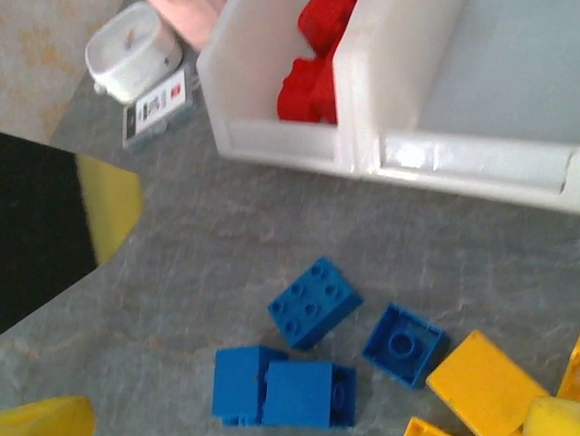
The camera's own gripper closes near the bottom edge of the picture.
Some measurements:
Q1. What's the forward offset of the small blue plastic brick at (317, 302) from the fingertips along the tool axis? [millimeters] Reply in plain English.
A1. The forward offset of the small blue plastic brick at (317, 302) from the gripper's fingertips along the gripper's pointing direction is 142 mm.

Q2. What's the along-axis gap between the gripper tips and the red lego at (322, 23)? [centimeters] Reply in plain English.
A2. Along where the gripper points, the separation between its tips and the red lego at (322, 23) is 25.7 cm.

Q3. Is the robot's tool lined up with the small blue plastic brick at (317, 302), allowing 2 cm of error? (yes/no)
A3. No.

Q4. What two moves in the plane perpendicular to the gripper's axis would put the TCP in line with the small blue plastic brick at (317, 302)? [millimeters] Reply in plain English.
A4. The sideways and vertical offset from the gripper's axis to the small blue plastic brick at (317, 302) is 5 mm right and 60 mm down.

